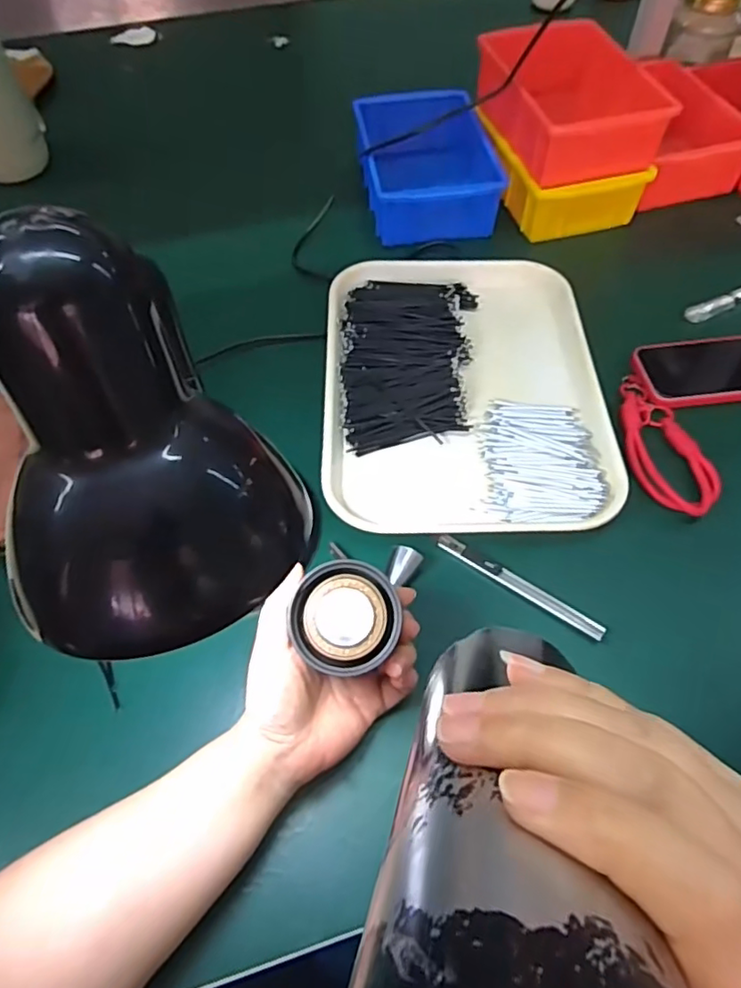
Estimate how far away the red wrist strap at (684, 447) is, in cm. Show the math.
Edges: (619, 388), (712, 508)
Real span across the line of sight ≈ 12.2 cm
Apparent span = √((712 - 619)² + (508 - 388)²) = 152 px
Focal length ≈ 600 px
Depth = focal length × real span / apparent span = 600 × 12.2 / 152 = 48.2 cm
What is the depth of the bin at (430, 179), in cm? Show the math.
Edges: (427, 91), (427, 243)
Real span across the line of sight ≈ 16.8 cm
Apparent span = 243 - 91 = 152 px
Depth = focal length × real span / apparent span = 600 × 16.8 / 152 = 66.3 cm
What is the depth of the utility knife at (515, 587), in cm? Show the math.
Edges: (438, 537), (603, 637)
Real span across the line of sight ≈ 13.6 cm
Apparent span = √((603 - 438)² + (637 - 537)²) = 193 px
Depth = focal length × real span / apparent span = 600 × 13.6 / 193 = 42.3 cm
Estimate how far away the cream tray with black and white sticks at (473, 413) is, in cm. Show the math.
Edges: (321, 468), (626, 468)
Real span across the line of sight ≈ 26.4 cm
Apparent span = 626 - 321 = 305 px
Depth = focal length × real span / apparent span = 600 × 26.4 / 305 = 51.9 cm
